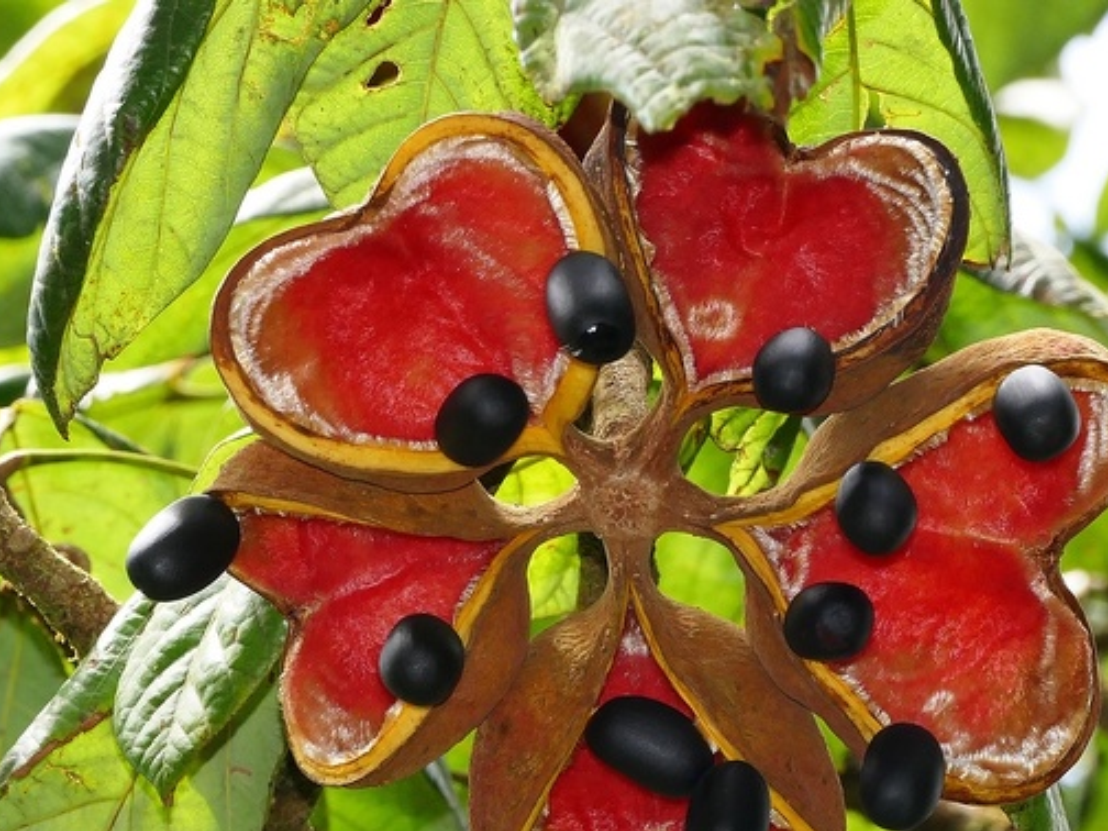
I'm curious how wide the brown pod husk at pixel column 383, row 313 is.
Answer:
Roughly 0.056 meters.
length the black seed at pixel column 649, row 744 please
Answer:
About 0.024 meters, I think.
What width must the gripper clear to close on the black seed at pixel column 649, row 744?
Answer:
0.016 meters
So how far away from us is the brown pod husk at pixel column 383, row 313 in this picture?
Answer:
Looks like 0.603 meters.
How far apart are the star-shaped seed pod at pixel column 563, row 379 and the brown pod husk at pixel column 383, row 313 in real space, point to point?
Answer:
Close to 0.036 meters.
